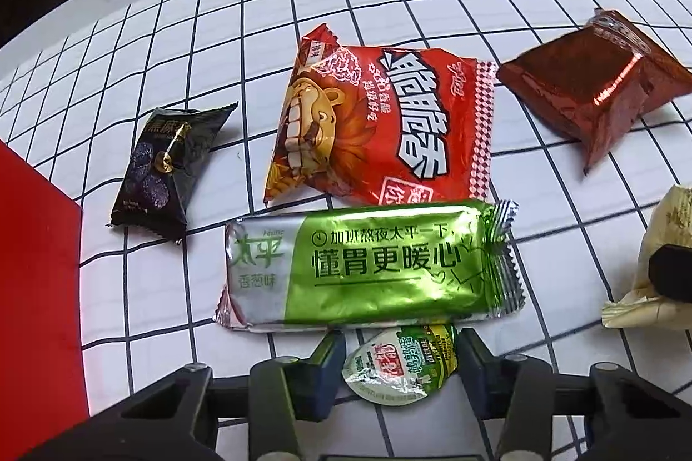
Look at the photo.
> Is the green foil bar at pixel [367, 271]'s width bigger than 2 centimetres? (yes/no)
yes
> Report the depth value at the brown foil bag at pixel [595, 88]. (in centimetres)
17.7 centimetres
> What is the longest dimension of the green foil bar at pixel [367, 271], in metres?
0.113 metres
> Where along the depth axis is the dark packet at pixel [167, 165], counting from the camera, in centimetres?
16.9 centimetres
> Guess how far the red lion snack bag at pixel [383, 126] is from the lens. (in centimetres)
17.3 centimetres
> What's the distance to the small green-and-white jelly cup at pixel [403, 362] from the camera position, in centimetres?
14.5 centimetres
